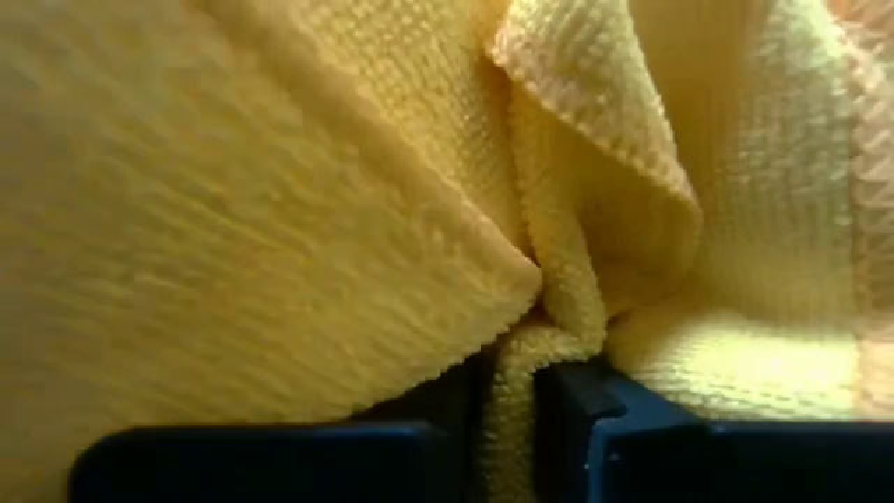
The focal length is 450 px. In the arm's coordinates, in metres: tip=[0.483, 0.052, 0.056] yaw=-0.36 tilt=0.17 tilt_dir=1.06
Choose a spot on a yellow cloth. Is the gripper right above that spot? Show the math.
Yellow cloth: at (314, 179)
Spot straight below the gripper: (499, 329)
Offset right in the picture ~ -0.028 m
Offset up in the picture ~ 0.038 m
Picture right, in the arm's axes = (cos(yaw), sin(yaw)) = (cos(-0.36), sin(-0.36)) = (0.936, -0.352)
Picture up, in the arm's axes = (-sin(yaw), cos(yaw)) = (0.352, 0.936)
Move = offset right * picture right + offset up * picture up = -0.028 * (0.936, -0.352) + 0.038 * (0.352, 0.936) = (-0.013, 0.045) m
Goal = tip + move = (0.483, 0.052) + (-0.013, 0.045) = (0.470, 0.097) m
Length of the move = sqrt((-0.013)**2 + 0.045**2) = 0.047 m
Lined up (within 0.02 m)? 0.047 >= 0.02, so no
